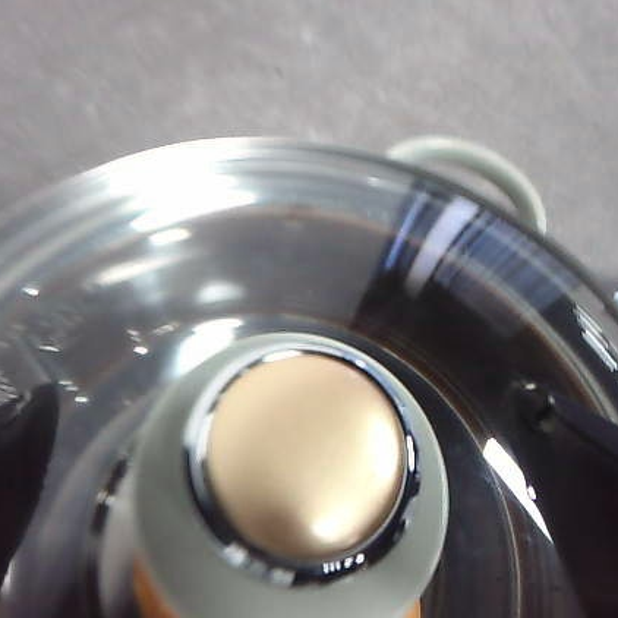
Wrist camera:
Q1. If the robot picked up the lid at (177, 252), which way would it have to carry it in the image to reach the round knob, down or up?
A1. down

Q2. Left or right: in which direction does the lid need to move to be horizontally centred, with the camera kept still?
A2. right

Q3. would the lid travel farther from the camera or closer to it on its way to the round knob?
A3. closer

